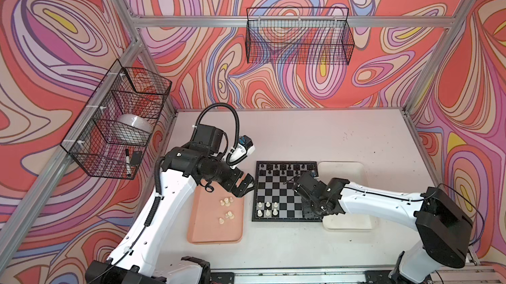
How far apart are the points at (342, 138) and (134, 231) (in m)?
0.90
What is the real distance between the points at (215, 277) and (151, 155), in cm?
59.3
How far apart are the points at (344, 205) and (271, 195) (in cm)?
38.8
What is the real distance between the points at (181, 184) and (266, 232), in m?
0.48
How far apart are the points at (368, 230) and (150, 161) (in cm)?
92.1
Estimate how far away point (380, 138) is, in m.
1.14
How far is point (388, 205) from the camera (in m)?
0.51
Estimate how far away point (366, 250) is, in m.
0.83
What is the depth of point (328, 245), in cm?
83.1
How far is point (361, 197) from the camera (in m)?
0.56
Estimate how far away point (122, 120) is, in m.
0.75
